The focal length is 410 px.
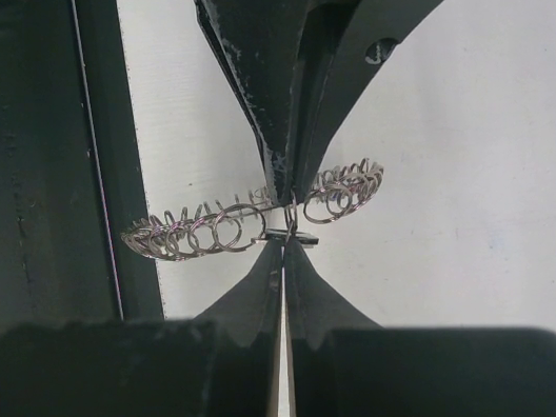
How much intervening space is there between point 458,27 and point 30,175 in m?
0.39

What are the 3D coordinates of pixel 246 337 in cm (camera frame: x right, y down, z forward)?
(-0.5, 2.1, 6.7)

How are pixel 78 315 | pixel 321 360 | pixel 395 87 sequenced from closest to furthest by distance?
pixel 321 360 < pixel 78 315 < pixel 395 87

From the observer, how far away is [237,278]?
34.9cm

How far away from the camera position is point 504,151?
1.231 ft

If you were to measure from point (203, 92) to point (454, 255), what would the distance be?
10.42 inches

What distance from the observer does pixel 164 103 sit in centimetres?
34.2

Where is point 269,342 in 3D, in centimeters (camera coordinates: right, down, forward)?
(-0.1, 2.1, 6.4)

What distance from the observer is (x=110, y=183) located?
0.34m

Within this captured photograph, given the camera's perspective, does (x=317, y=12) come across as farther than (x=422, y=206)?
No

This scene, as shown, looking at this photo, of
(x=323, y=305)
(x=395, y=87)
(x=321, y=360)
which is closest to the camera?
(x=321, y=360)

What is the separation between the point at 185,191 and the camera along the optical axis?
0.34 meters

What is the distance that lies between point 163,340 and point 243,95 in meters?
0.09

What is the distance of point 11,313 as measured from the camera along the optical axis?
325 mm

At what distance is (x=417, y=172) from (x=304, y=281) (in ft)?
0.96

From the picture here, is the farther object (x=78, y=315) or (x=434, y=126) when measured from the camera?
(x=434, y=126)

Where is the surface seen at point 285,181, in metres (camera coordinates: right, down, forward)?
(0.003, -0.010, 0.147)

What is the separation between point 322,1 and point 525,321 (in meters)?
0.39

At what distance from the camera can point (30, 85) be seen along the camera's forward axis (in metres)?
0.33

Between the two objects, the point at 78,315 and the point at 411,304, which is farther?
the point at 411,304

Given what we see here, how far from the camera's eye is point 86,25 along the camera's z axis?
33.6 cm

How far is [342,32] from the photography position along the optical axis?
93 millimetres

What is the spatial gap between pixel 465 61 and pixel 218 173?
0.25 m
